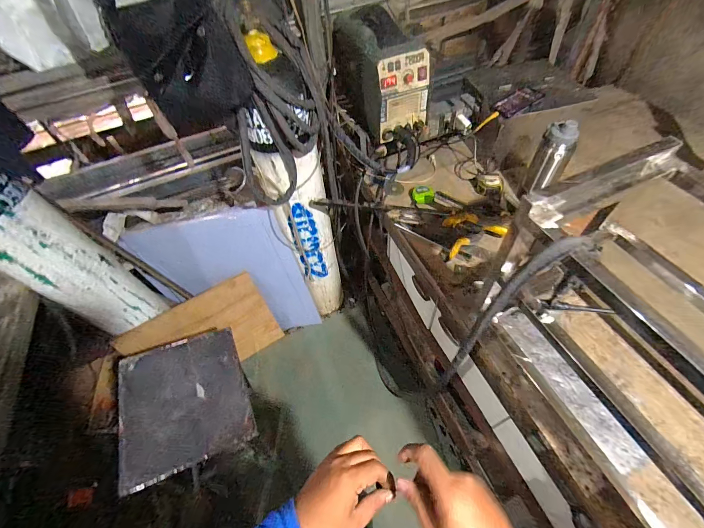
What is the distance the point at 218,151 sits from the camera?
144.3 centimetres

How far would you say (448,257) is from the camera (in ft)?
2.863

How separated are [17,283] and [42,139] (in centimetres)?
123.0

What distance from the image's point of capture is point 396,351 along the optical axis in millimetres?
1588

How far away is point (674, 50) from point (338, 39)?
5.349 ft

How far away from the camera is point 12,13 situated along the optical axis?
0.879m

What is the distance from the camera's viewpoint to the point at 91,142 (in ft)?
6.792

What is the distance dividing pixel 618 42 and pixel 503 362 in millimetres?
1891

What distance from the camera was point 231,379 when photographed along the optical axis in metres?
0.971

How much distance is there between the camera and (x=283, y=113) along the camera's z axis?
862 mm

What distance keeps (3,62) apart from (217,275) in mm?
960

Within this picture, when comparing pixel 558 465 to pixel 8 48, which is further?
pixel 8 48

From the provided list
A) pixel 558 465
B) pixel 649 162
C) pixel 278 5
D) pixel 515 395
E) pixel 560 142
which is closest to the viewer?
pixel 649 162

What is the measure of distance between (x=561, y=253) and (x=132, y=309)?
138.1 centimetres

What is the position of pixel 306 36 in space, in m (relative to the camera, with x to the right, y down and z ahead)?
(-0.138, -0.695, 0.964)

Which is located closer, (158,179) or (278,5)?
(278,5)

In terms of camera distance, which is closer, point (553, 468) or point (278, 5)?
point (553, 468)

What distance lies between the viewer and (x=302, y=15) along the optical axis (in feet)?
3.027

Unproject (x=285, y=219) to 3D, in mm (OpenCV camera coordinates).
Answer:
(-246, -163, 1168)

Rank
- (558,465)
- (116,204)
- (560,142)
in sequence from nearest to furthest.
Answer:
(558,465) < (560,142) < (116,204)

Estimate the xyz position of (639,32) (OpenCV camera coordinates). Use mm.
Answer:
(1391, -1118, 1525)

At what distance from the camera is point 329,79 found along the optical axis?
1066mm

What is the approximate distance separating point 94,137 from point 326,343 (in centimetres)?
207.1
